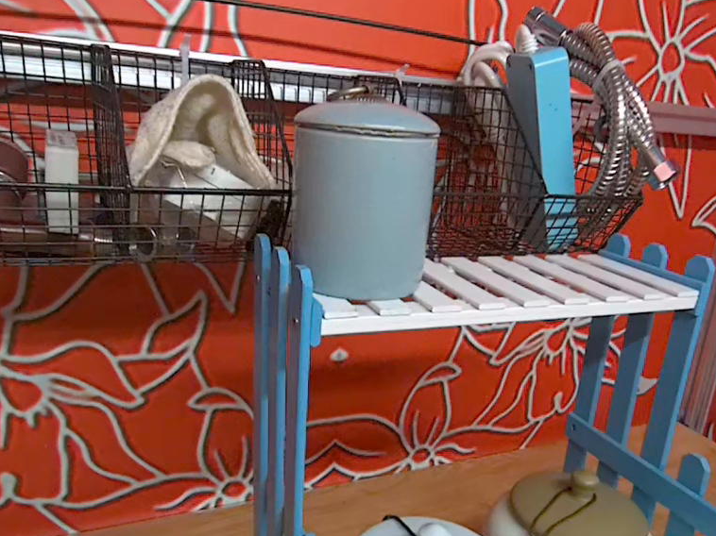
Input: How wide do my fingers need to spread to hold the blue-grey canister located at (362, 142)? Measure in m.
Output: 0.071 m
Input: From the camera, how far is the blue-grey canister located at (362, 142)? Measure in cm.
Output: 31.1 cm
